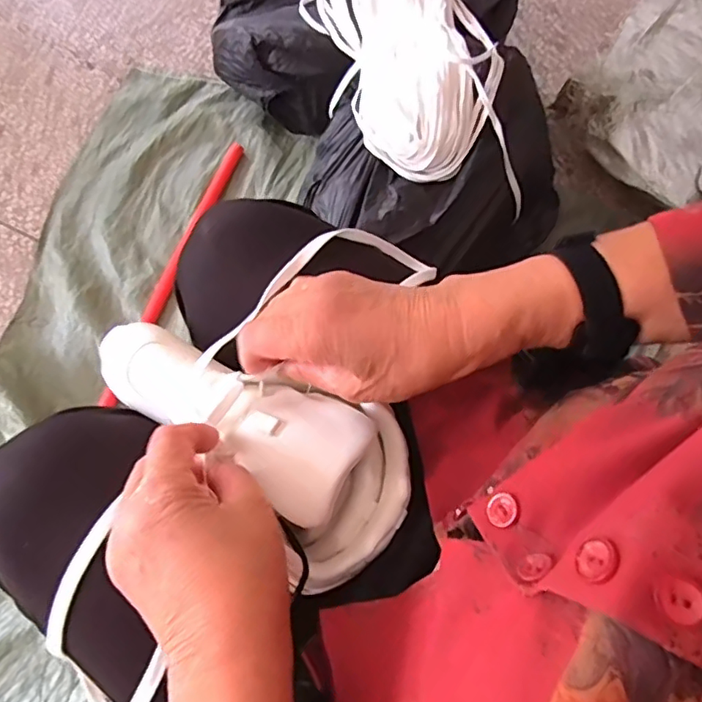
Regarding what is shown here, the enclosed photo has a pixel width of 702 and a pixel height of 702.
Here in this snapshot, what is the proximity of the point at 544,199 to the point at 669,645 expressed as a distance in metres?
0.779

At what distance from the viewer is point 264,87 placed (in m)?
0.878

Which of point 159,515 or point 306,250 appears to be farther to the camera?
point 306,250

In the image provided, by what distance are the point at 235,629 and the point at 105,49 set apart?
1.112 meters

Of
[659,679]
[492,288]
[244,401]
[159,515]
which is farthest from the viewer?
[244,401]

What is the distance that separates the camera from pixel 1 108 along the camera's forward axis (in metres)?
0.996

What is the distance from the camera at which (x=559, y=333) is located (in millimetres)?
310

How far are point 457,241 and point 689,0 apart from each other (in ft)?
1.436

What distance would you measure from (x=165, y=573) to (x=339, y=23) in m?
0.821

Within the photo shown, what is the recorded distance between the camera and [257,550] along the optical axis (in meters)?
0.268

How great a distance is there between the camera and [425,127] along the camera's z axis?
722 mm

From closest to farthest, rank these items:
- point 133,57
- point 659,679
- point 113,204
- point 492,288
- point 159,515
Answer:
point 659,679 → point 159,515 → point 492,288 → point 113,204 → point 133,57

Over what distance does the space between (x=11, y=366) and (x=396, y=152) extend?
0.627m

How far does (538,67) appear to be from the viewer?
3.420 ft

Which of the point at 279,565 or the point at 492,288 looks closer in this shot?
the point at 279,565

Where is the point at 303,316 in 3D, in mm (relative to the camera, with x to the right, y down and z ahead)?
(-25, -19, 310)

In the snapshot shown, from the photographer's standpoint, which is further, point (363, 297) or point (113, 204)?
point (113, 204)

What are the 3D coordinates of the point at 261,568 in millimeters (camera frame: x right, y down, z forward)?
(-40, 98, 263)

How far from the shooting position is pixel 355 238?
428 mm

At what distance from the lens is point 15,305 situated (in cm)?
90.0

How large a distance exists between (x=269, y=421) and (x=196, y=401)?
0.154ft

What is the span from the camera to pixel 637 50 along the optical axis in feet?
2.574

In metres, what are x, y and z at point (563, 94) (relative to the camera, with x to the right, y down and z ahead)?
(0.363, -0.436, 0.935)
